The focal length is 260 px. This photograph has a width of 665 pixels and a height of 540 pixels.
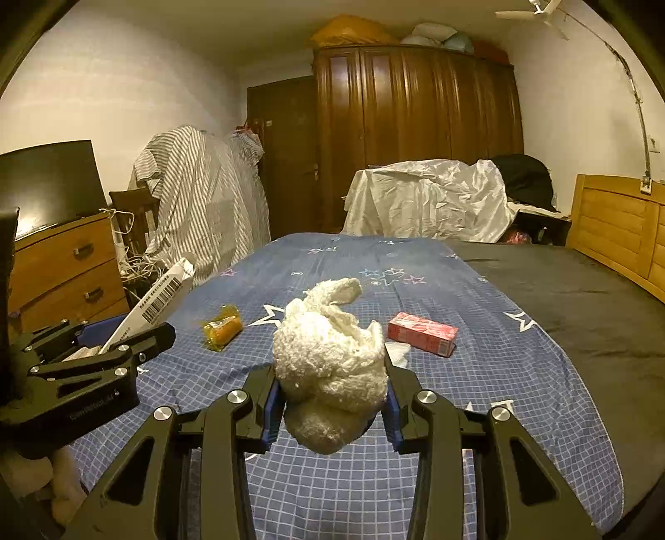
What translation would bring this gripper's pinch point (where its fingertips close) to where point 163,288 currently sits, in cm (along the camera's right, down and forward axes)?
(-12.0, -3.4, 2.2)

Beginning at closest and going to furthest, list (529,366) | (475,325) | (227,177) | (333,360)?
(333,360) → (529,366) → (475,325) → (227,177)

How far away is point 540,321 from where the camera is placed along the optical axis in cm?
45.2

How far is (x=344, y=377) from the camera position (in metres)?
0.082

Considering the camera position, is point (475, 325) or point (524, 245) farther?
point (524, 245)

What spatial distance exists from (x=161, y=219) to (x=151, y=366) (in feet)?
3.947

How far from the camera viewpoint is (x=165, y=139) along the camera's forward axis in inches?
45.72

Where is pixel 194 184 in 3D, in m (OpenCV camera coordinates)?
(-0.822, -0.595, 1.279)

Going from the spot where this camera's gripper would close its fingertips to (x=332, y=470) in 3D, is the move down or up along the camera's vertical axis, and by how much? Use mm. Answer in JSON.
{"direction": "down", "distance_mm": 155}

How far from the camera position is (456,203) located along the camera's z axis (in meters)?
1.393

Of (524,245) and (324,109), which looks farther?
(324,109)

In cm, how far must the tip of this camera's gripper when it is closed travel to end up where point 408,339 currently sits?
34.1

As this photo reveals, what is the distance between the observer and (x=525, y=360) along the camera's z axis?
0.343 m

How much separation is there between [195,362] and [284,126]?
104.27 inches

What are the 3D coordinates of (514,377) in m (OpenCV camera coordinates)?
(0.293, 0.151, 0.314)

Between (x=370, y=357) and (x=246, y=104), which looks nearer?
(x=370, y=357)

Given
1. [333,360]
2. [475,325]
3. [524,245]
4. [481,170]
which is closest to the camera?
[333,360]

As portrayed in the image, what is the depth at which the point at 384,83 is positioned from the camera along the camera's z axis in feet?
5.287

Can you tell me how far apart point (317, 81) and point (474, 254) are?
6.311ft

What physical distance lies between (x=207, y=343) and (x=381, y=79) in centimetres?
226.7

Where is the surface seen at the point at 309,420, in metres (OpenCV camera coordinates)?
(-0.008, 0.050, 0.084)

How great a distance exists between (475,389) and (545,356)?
19.2 cm

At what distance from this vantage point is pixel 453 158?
1.737 metres

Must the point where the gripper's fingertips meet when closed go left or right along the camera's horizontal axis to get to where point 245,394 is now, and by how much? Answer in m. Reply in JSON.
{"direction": "left", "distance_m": 0.030}

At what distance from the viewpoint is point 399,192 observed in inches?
58.06

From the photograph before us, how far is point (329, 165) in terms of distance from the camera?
1936mm

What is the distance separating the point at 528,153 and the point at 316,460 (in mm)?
2534
